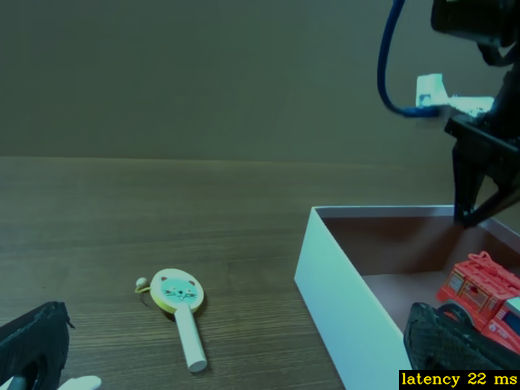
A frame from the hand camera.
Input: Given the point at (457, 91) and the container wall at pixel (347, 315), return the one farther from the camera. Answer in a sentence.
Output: The point at (457, 91) lies farther out.
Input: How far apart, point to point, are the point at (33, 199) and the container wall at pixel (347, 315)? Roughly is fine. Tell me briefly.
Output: Close to 403 mm.
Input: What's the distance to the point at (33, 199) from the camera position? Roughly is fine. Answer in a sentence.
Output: It's 433 mm away.
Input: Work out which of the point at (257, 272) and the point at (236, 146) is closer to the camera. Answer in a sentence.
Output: I'd say the point at (257, 272).
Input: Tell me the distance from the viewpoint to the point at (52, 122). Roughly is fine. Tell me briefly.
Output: Looks like 522 mm.
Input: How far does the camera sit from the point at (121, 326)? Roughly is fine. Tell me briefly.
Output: Around 289 mm.
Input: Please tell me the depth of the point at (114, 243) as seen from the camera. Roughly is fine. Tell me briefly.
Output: 383 mm or so.
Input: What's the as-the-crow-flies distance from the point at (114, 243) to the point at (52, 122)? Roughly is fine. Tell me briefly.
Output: Roughly 267 mm in a straight line.
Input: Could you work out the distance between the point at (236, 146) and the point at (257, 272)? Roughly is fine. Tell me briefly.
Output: About 297 mm apart.
